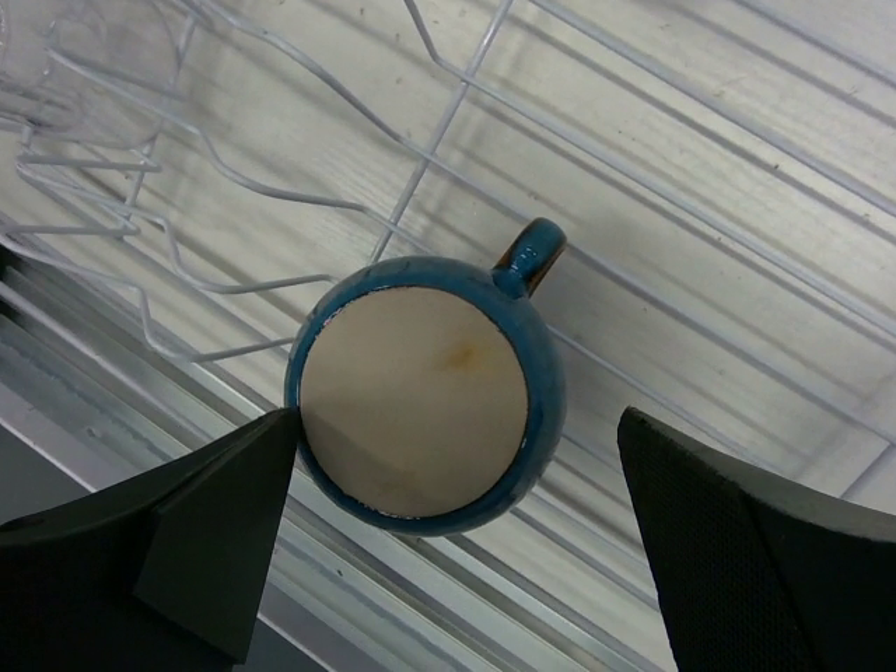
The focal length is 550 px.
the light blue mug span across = 7.7 cm
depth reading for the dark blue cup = 15.2 cm
